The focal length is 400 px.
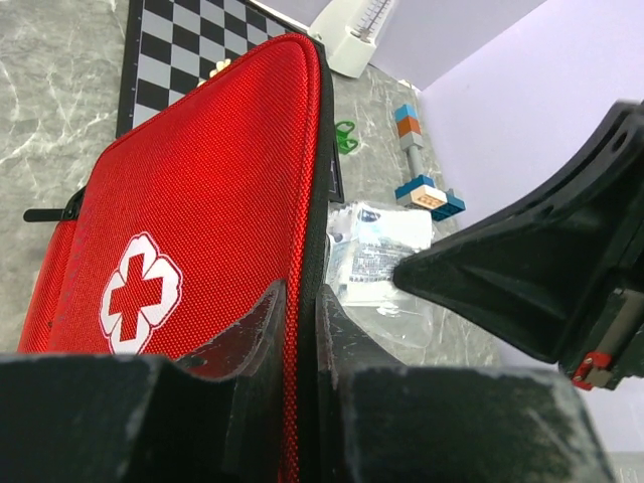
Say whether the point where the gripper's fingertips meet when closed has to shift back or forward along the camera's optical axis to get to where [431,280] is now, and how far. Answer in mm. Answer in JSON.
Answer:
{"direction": "forward", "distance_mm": 43}

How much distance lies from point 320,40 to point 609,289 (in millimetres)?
687

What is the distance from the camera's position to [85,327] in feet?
0.701

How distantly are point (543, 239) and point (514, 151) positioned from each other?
2.387 ft

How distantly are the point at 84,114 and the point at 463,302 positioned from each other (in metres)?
0.414

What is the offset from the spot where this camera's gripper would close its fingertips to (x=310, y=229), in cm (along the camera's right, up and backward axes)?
(0.2, 2.3, 1.1)

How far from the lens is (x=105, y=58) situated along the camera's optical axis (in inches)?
17.32

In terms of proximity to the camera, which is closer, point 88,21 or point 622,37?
point 88,21

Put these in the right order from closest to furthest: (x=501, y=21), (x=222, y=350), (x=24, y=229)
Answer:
(x=222, y=350) < (x=24, y=229) < (x=501, y=21)

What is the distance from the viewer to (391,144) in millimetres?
781

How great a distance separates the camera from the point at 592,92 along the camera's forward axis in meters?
0.694

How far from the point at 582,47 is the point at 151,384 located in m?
0.910

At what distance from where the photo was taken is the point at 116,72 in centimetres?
44.4

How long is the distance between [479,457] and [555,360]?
166 millimetres

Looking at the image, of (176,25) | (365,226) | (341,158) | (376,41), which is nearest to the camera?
(365,226)

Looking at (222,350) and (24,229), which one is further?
(24,229)

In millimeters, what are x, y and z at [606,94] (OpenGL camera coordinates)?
(498, 262, -678)

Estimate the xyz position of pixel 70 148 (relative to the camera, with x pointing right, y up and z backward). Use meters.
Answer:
(-0.246, 0.094, -0.385)

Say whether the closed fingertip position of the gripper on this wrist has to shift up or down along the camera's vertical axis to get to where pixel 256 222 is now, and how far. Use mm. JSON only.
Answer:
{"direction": "up", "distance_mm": 26}

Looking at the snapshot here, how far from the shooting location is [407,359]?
602mm

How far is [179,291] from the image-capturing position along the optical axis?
17.4cm

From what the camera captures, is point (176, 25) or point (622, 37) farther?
point (622, 37)

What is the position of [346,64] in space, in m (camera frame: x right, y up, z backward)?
(0.048, 0.329, -0.720)

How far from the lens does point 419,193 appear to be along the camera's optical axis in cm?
69.1

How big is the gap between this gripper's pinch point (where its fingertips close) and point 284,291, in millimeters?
23

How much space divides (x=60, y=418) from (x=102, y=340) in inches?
7.66

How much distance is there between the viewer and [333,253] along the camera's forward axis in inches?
7.76
